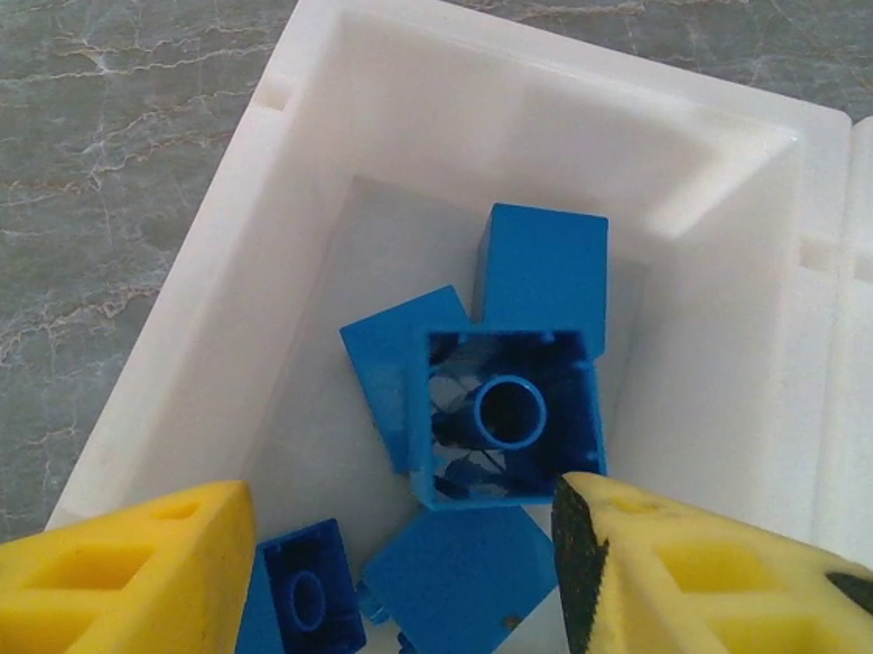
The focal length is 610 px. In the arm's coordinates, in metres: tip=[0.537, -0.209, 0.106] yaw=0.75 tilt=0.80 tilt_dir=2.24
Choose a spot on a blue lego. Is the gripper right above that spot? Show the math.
Blue lego: at (299, 608)
Where the gripper would land: (380, 507)
Error right in the image ≈ -0.020 m
Error up in the image ≈ -0.023 m
Image right, in the arm's axes = (cos(yaw), sin(yaw)) = (cos(0.75), sin(0.75)) = (0.732, 0.682)
Image up, in the arm's axes = (-sin(yaw), cos(yaw)) = (-0.682, 0.732)
Move = error right × image right + error up × image up = -0.020 × (0.732, 0.682) + (-0.023) × (-0.682, 0.732) = (0.001, -0.030) m
Target = tip + move = (0.537, -0.209) + (0.001, -0.030) = (0.538, -0.239) m
Distance to move = √(0.001² + (-0.030)²) = 0.030 m
Lined up (within 0.02 m)? 0.030 ≥ 0.02, so no
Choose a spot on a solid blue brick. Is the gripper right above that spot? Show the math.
Solid blue brick: at (542, 257)
Where the gripper would land: (380, 507)
Error right in the image ≈ 0.042 m
Error up in the image ≈ 0.062 m
Image right, in the arm's axes = (cos(yaw), sin(yaw)) = (cos(0.75), sin(0.75)) = (0.732, 0.682)
Image up, in the arm's axes = (-sin(yaw), cos(yaw)) = (-0.682, 0.732)
Move = error right × image right + error up × image up = 0.042 × (0.732, 0.682) + 0.062 × (-0.682, 0.732) = (-0.012, 0.074) m
Target = tip + move = (0.537, -0.209) + (-0.012, 0.074) = (0.525, -0.135) m
Distance to move = √((-0.012)² + 0.074²) = 0.075 m
Lined up (within 0.02 m)? 0.075 ≥ 0.02, so no
